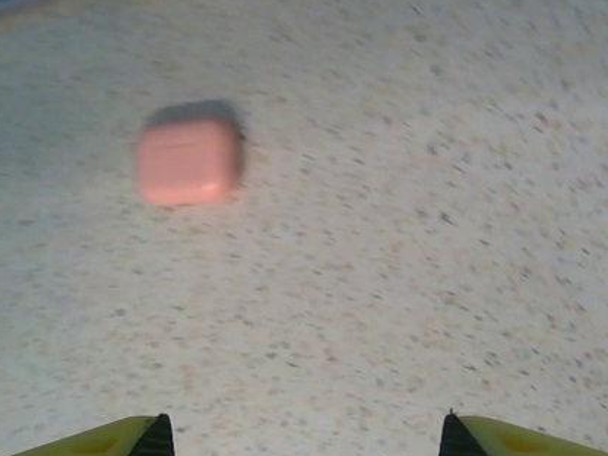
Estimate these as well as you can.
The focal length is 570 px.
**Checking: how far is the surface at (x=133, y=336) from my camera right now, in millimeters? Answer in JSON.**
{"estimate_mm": 323}

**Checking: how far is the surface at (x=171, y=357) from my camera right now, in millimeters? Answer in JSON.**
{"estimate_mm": 313}

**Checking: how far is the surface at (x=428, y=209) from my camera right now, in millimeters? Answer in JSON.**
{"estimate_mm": 264}

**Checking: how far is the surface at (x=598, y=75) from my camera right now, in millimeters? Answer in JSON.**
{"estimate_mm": 239}

